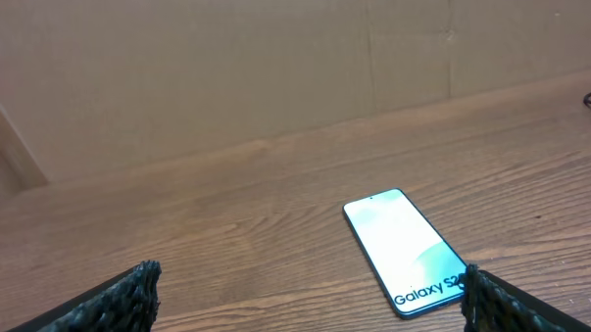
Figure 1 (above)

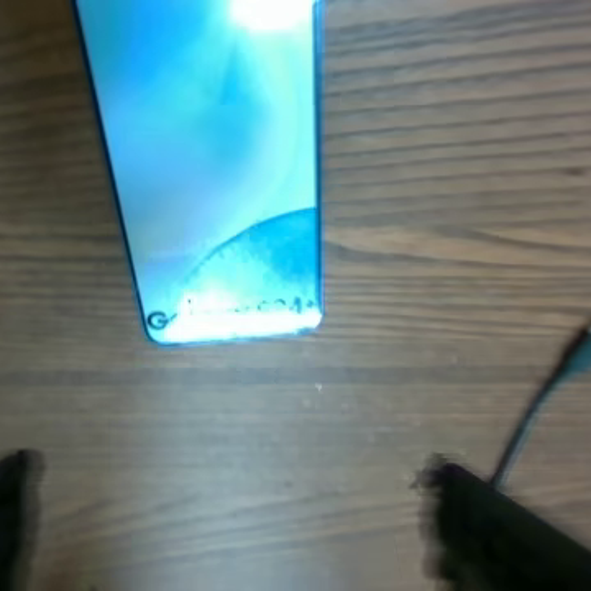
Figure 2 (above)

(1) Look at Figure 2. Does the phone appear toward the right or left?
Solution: Left.
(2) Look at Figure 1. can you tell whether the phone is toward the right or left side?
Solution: Right.
